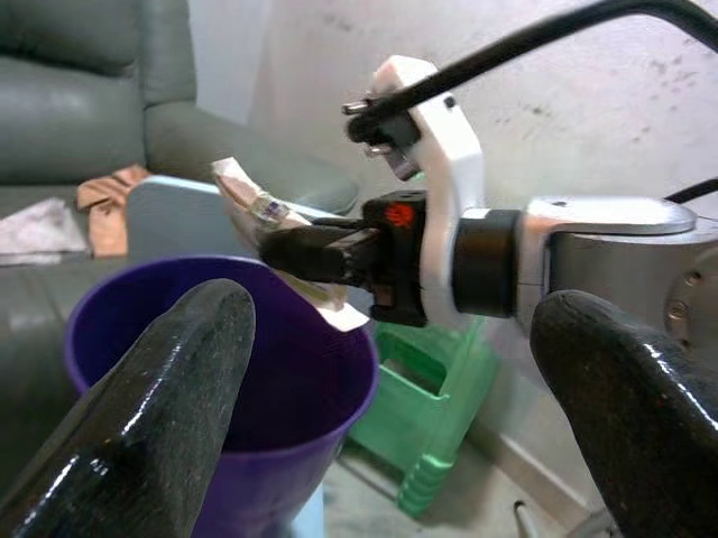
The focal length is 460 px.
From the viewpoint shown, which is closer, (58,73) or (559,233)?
(559,233)

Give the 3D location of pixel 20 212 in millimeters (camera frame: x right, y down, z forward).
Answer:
(-592, -96, 771)

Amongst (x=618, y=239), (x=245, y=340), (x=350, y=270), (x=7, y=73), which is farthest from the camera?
(x=7, y=73)

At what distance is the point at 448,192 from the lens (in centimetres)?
18.2

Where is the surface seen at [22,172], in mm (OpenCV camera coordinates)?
(-657, -185, 861)

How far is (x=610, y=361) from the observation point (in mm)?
74

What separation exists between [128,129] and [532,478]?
1208 mm

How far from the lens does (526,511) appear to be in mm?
1002

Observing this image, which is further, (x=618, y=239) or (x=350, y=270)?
(x=350, y=270)

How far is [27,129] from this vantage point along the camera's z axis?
85.5cm

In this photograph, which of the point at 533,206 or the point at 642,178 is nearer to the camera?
the point at 533,206

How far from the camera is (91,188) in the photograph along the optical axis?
2.762 feet

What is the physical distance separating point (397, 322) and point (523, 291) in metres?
0.060

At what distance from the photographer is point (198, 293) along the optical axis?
0.089 metres

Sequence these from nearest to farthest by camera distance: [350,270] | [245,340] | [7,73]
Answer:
1. [245,340]
2. [350,270]
3. [7,73]

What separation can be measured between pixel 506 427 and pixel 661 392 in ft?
3.723

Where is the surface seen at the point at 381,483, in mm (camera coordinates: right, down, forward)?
(36, 460, 964)

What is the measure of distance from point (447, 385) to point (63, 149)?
885 millimetres

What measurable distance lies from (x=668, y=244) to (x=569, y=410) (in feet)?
0.305

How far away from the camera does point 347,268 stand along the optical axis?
0.195 meters

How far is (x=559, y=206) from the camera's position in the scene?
174 millimetres

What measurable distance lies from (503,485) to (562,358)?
3.665 ft

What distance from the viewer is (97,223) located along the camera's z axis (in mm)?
801
